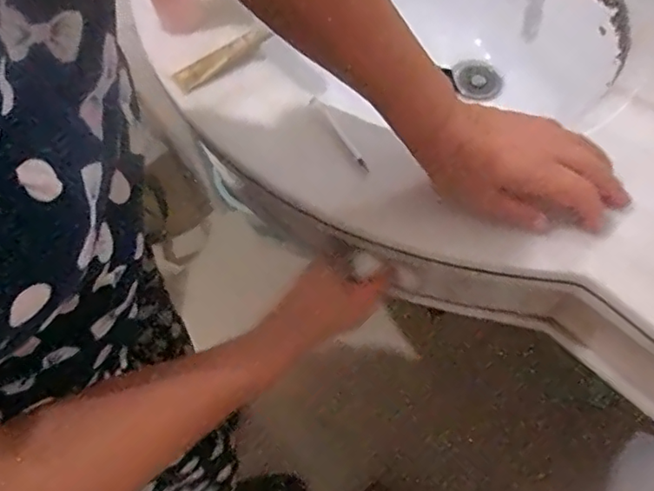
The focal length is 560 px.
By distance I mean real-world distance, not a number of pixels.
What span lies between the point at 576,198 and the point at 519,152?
0.05 meters

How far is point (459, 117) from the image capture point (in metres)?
0.40

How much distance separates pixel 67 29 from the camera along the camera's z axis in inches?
11.01

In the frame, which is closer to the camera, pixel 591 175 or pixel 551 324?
pixel 591 175

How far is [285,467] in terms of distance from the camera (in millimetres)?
905

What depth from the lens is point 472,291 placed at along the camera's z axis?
20.11 inches

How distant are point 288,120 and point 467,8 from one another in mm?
393

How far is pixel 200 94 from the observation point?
0.54m

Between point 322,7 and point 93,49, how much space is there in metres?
0.14

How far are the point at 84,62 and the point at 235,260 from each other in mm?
1082

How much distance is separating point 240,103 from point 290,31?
16.6 cm

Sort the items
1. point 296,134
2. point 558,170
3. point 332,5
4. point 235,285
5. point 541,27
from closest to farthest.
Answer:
point 332,5
point 558,170
point 296,134
point 541,27
point 235,285

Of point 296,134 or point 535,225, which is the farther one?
point 296,134

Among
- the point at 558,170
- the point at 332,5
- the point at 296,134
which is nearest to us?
the point at 332,5

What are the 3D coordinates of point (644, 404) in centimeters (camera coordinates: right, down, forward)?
(28.6, 14.4, 50.6)

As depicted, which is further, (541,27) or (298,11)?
(541,27)

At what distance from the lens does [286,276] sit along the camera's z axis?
136.9 cm

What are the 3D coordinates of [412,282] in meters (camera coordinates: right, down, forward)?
(0.078, 0.034, 0.516)

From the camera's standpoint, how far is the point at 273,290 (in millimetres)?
1363

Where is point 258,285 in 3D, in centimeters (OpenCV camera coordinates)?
(-16.6, 9.7, 136.0)

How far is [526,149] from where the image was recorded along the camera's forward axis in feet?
1.33

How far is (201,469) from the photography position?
2.278 ft

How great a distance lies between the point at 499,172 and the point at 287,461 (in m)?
0.67
